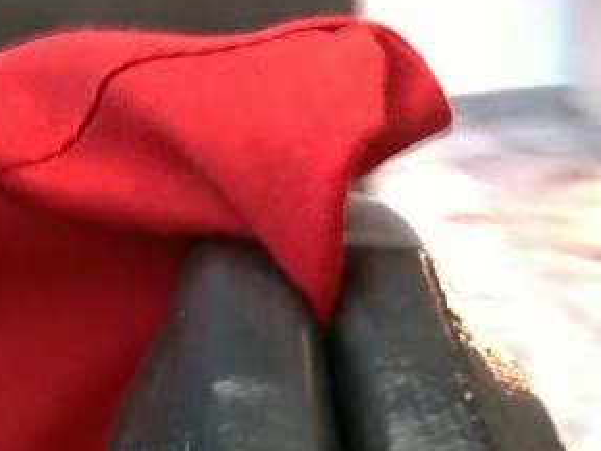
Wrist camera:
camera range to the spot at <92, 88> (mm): 76
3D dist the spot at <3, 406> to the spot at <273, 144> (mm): 41
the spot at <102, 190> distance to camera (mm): 76
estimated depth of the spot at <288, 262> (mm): 66
